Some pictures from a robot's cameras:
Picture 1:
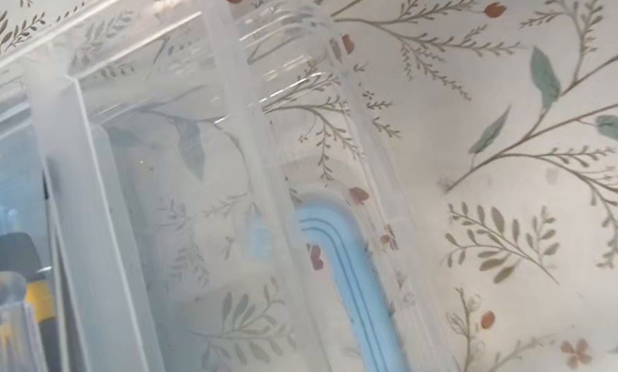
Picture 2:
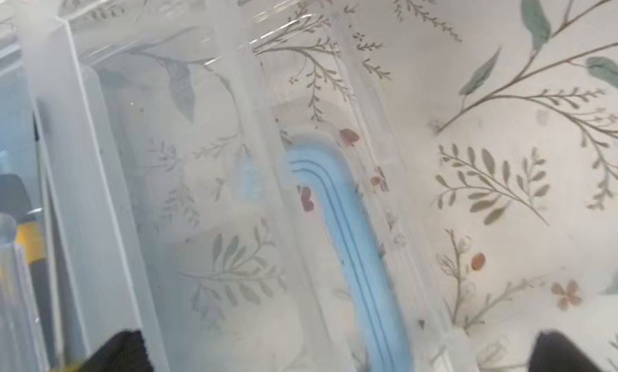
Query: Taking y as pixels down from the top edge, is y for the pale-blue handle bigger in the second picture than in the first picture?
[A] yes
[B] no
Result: B
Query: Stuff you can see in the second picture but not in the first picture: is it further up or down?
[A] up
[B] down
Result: B
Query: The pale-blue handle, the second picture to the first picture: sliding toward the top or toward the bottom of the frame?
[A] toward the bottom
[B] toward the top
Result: A
